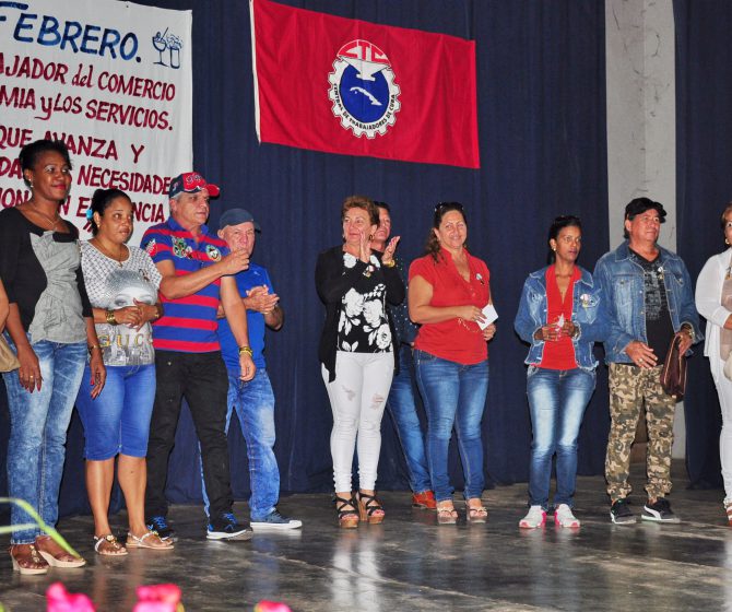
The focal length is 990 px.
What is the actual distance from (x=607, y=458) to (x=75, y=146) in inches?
123

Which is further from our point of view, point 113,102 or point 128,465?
point 113,102

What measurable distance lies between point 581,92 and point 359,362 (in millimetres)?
3361

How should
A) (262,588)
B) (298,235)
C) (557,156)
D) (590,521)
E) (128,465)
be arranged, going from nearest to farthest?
(262,588)
(128,465)
(590,521)
(298,235)
(557,156)

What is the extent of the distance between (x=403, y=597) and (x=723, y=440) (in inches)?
94.2

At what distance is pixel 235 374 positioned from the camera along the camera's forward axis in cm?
469

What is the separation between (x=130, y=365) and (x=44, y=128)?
5.26ft

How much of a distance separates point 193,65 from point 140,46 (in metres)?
0.35

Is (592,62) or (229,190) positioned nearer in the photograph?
(229,190)

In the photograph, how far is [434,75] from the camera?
642cm

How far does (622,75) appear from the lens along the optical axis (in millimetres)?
7543

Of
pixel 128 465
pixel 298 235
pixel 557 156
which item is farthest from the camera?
pixel 557 156

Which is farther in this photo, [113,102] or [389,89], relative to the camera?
[389,89]

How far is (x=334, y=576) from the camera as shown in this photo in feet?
11.6

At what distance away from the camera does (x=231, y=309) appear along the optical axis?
443cm

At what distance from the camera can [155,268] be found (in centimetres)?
424

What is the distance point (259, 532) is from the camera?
4574 millimetres

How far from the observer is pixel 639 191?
763cm

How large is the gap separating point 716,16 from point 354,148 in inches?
99.3

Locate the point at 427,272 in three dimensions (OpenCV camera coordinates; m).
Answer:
(0.31, -0.17, 4.98)

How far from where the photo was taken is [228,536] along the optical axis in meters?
4.30

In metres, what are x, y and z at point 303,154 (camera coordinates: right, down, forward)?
(-0.38, -0.90, 5.91)

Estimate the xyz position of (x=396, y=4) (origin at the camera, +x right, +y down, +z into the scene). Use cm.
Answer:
(19, -193, 635)
